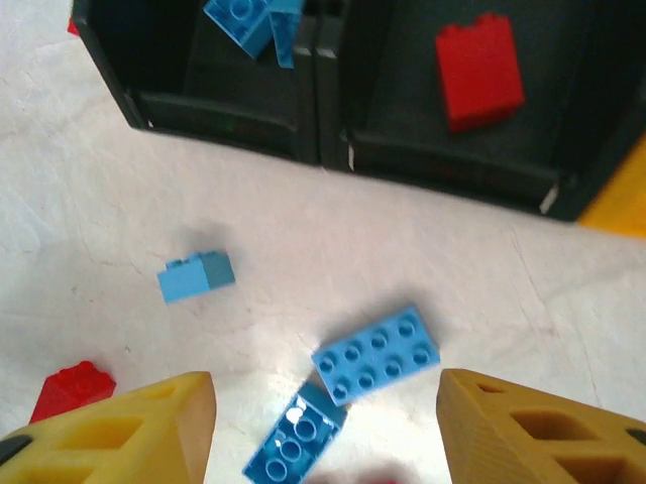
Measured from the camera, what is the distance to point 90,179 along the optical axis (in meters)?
0.280

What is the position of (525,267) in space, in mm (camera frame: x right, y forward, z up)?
(110, 209, -13)

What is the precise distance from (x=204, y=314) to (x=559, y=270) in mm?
211

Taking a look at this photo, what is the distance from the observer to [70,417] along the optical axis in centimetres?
6.9

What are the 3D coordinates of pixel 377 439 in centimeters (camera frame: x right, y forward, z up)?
(3.5, 23.4, -11.6)

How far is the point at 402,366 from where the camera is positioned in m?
0.208

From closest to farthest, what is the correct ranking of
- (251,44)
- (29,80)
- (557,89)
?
(557,89)
(251,44)
(29,80)

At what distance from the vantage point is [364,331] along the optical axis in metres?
0.213

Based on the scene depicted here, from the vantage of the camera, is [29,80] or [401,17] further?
[29,80]

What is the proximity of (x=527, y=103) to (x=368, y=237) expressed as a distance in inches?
4.25

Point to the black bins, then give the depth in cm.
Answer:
(232, 111), 20.0 cm

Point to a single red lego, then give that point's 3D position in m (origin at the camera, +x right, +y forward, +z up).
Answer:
(478, 70), at (0.072, 0.178, 0.078)

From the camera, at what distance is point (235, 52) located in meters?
0.243

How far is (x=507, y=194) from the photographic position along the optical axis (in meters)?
0.178

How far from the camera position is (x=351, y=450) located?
0.239 metres

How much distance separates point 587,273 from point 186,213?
0.235 m

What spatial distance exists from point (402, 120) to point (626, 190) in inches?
4.34

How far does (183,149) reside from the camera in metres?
0.259

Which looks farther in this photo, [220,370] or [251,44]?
[220,370]
